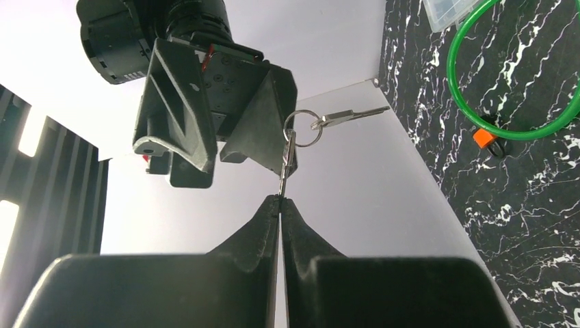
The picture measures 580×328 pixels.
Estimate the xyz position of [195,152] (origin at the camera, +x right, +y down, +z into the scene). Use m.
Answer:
(-0.044, -0.007, 0.146)

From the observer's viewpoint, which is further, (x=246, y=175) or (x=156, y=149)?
(x=246, y=175)

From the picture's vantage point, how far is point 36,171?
2.197 m

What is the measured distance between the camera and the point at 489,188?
54.4 centimetres

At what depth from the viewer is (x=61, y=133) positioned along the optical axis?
7.998 ft

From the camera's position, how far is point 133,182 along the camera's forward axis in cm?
101.1

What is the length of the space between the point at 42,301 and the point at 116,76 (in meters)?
0.277

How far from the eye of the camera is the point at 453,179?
667 mm

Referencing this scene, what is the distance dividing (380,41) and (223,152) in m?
0.742

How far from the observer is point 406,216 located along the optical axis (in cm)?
75.1

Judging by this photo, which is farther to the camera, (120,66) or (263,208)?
(120,66)

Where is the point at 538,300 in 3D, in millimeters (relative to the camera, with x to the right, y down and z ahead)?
(437, 230, 503)

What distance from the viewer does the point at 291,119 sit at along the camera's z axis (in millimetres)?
184

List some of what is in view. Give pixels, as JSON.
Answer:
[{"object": "key ring", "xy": [303, 128]}]

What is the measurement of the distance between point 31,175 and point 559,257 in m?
2.863

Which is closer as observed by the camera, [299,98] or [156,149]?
[156,149]

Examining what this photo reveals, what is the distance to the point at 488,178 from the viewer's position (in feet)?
1.764

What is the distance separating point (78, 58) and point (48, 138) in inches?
82.77
